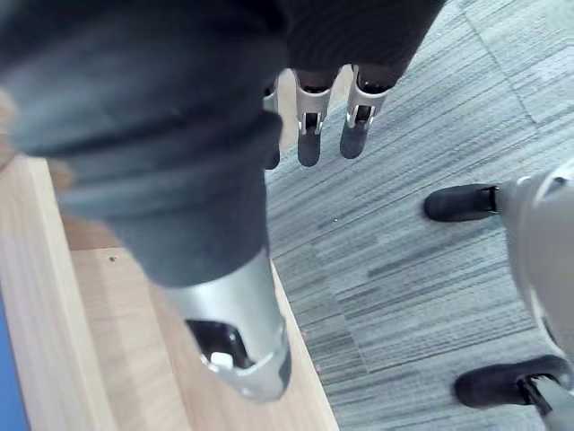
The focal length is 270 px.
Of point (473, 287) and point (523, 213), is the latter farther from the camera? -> Nope
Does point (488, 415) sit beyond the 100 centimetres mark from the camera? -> Nope
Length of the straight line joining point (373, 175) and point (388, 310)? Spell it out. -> Twenty-nine centimetres
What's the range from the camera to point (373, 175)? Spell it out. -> Fifty-eight centimetres
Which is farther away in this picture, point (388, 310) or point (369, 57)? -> Point (388, 310)
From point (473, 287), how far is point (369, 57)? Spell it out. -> Fifty-eight centimetres
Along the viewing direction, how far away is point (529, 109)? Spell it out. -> Forty-eight centimetres
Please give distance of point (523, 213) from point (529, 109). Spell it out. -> Thirty-four centimetres
